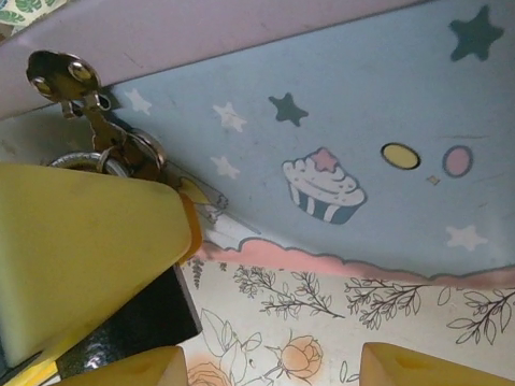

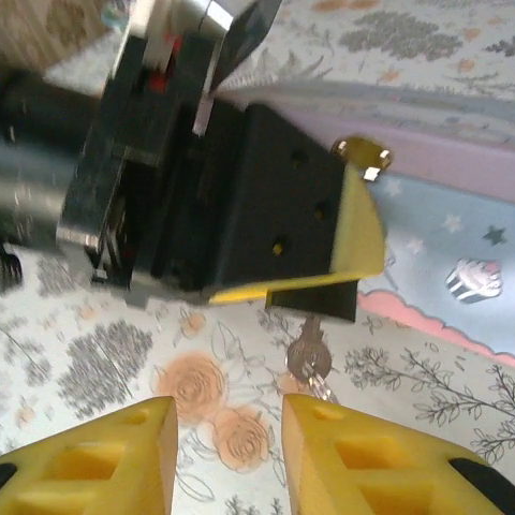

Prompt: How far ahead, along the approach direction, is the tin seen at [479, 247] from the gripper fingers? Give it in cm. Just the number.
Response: 5.8

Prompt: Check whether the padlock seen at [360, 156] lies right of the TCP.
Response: Yes

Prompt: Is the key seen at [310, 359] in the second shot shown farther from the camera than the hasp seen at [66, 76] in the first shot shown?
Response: Yes

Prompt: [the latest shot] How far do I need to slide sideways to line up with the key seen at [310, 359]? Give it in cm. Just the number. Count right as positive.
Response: 4.7

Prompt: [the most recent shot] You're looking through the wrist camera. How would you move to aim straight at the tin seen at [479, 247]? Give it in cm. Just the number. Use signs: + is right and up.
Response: 8.5, 1.6

